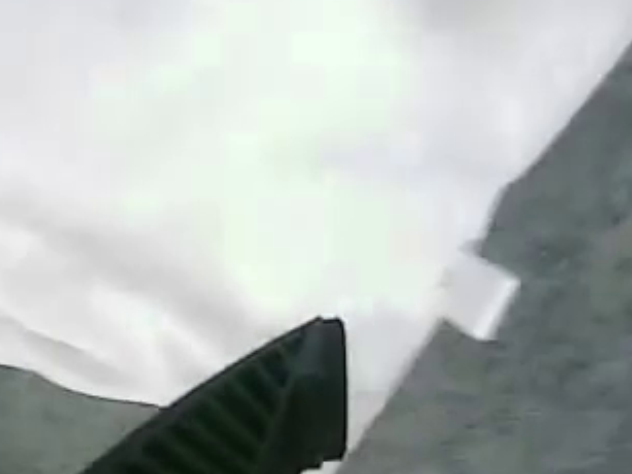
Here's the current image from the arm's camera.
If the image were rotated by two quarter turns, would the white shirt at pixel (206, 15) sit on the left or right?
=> right
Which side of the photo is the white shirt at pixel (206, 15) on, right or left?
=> left
